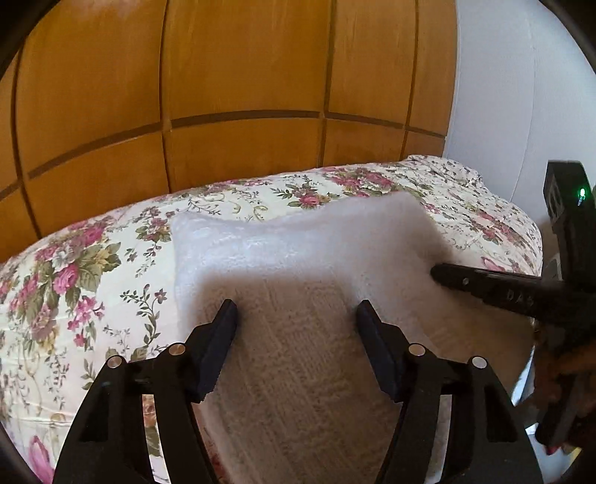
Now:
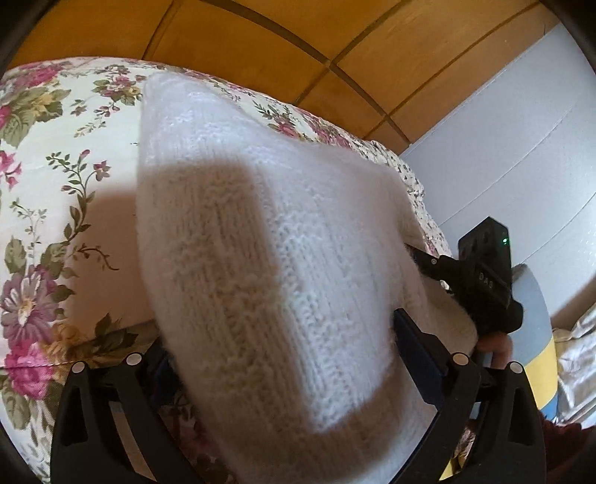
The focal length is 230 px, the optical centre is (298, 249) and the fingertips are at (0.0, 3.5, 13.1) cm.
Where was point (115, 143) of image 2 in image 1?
[165, 274]
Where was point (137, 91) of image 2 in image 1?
[170, 227]
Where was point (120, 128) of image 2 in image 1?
[166, 262]
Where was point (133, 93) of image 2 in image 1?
[167, 230]
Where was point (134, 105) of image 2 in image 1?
[171, 240]
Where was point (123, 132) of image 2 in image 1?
[168, 264]
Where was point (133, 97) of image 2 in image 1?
[169, 234]
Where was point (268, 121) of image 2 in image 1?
[288, 200]
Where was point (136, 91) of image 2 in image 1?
[169, 228]
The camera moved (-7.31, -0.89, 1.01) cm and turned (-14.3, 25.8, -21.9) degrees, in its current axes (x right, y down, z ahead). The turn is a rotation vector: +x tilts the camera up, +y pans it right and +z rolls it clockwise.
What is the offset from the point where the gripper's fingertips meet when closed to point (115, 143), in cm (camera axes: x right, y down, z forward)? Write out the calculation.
Same point in image 1: (165, 274)
Lens distortion: too large to triangulate
Depth ≈ 11.4 cm
Right of the camera ≈ -13.4 cm
Down from the camera ≈ -7.8 cm
Offset = (right, down, depth) - fingertips = (-13.4, -7.8, 11.4) - (0.0, 3.5, 13.1) = (-13.4, -11.3, -1.7) cm
Between the fingers? no
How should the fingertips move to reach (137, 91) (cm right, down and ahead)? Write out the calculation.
Same point in image 1: (170, 227)
Lens distortion: too large to triangulate
Depth ≈ 14.5 cm
Right of the camera ≈ -16.3 cm
Down from the camera ≈ -15.9 cm
Offset = (right, down, depth) - fingertips = (-16.3, -15.9, 14.5) - (0.0, 3.5, 13.1) = (-16.3, -19.4, 1.4) cm
Between the fingers? no
